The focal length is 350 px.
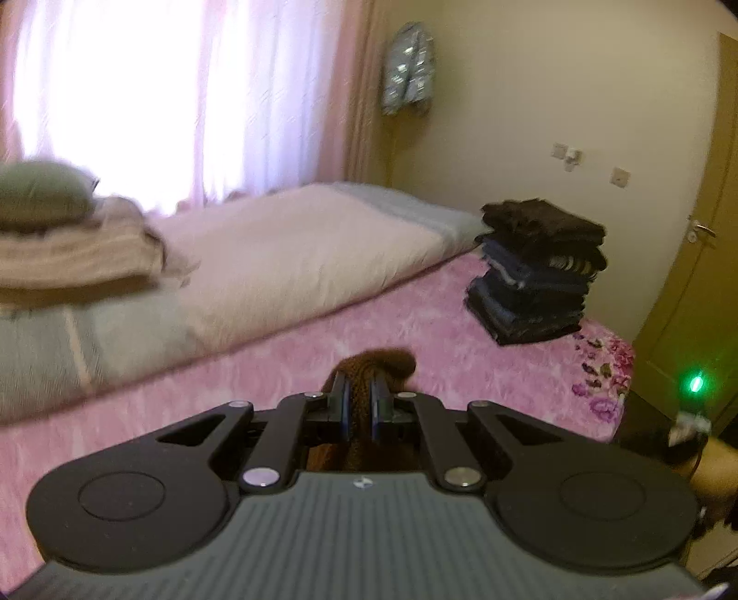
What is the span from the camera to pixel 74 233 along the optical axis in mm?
512

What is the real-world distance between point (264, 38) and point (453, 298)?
66.46 inches

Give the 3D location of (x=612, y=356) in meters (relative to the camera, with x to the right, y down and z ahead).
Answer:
(0.775, 0.186, 0.861)

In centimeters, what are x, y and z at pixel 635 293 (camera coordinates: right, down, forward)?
(156.2, -1.7, 152.7)

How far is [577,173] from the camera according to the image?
1581mm

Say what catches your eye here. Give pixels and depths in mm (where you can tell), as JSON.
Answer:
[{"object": "green light", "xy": [694, 383]}, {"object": "grey-green cushion", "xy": [42, 194]}, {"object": "brown knit", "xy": [378, 363]}, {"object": "long cream bolster", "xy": [295, 245], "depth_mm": 931}, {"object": "door", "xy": [692, 259]}]

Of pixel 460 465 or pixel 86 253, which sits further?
pixel 86 253

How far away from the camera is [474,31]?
5.354 ft

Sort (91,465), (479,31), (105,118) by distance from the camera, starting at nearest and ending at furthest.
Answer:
(91,465) < (105,118) < (479,31)

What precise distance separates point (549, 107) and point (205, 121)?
1.909m

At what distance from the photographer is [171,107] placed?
4.384ft

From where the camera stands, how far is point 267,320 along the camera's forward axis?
0.736m

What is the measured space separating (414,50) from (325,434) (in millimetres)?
2295

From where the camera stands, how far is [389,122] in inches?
89.14

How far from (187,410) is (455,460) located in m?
0.623

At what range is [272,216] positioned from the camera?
3.547 ft

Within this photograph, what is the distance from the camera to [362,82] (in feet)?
6.158

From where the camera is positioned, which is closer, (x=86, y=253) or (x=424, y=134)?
(x=86, y=253)
